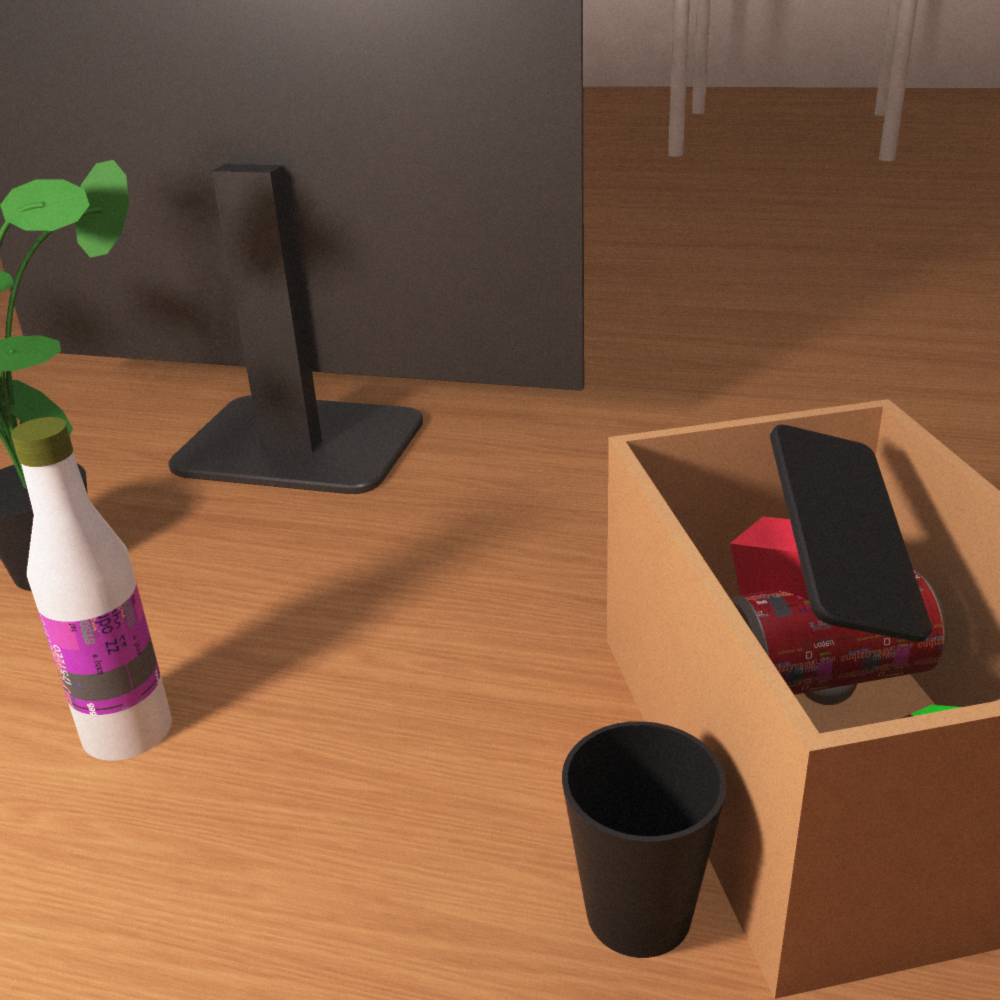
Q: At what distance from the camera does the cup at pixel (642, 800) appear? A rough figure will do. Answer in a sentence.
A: The cup at pixel (642, 800) sits 60 cm from the camera.
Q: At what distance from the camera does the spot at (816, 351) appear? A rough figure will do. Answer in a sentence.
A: The spot at (816, 351) sits 124 cm from the camera.
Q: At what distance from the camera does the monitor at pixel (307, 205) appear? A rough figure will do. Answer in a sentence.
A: The monitor at pixel (307, 205) sits 95 cm from the camera.
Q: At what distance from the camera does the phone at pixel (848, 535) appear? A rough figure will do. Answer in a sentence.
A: The phone at pixel (848, 535) sits 63 cm from the camera.
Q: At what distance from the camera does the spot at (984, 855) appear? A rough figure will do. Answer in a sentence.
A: The spot at (984, 855) sits 52 cm from the camera.
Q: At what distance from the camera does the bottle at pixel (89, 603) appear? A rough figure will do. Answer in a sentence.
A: The bottle at pixel (89, 603) sits 65 cm from the camera.
